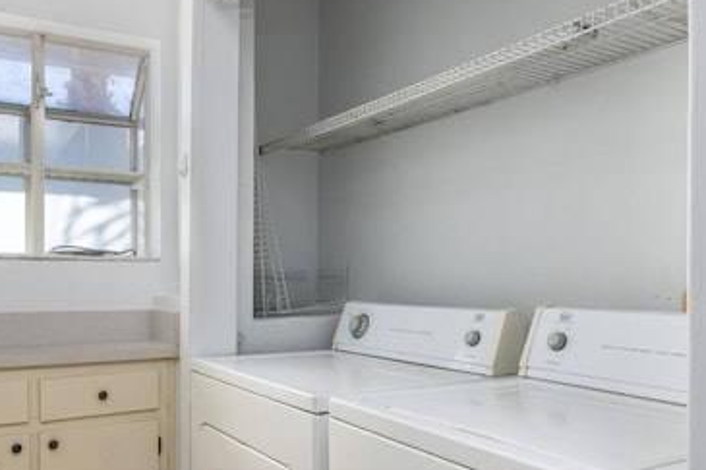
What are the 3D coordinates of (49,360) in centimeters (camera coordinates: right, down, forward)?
(-106, 44, 218)

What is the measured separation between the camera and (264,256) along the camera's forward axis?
268cm

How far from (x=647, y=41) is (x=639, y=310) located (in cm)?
65

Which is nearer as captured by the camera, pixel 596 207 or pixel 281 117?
pixel 596 207

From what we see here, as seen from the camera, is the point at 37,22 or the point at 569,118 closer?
the point at 569,118

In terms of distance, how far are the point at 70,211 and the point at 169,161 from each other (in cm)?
48

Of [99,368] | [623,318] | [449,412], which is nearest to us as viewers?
[449,412]

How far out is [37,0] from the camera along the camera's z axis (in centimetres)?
266

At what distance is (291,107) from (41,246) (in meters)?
1.29

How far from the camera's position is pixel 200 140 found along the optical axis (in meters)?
2.20

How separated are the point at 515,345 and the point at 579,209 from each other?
0.44 metres

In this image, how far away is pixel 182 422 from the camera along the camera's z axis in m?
2.24

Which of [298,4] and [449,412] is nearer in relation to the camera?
[449,412]

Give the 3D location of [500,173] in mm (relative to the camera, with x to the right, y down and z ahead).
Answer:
(472, -199, 2178)

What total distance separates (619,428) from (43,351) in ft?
6.48

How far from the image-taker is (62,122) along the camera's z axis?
2.80 metres

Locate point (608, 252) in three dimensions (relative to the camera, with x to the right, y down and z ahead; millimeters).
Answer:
(687, 50, 1835)

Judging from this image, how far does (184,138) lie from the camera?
227 centimetres

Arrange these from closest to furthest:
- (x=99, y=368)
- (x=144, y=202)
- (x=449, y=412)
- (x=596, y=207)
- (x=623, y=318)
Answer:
1. (x=449, y=412)
2. (x=623, y=318)
3. (x=596, y=207)
4. (x=99, y=368)
5. (x=144, y=202)

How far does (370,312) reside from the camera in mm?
2257

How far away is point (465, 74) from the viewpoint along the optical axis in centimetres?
187

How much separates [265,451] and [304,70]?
2055 millimetres

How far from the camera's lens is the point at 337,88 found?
3056 millimetres
